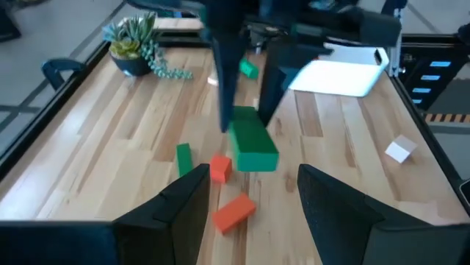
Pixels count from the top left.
### If pixels are streamed from the bottom row upward, does the green bar block near (253,147) arrive after the red block near (236,212)? Return JSON.
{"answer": "yes"}

### Which statement about distance from the camera is true: the red block near (236,212) is nearer or the green bar block near (253,147) is nearer? Return JSON.
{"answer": "the green bar block is nearer"}

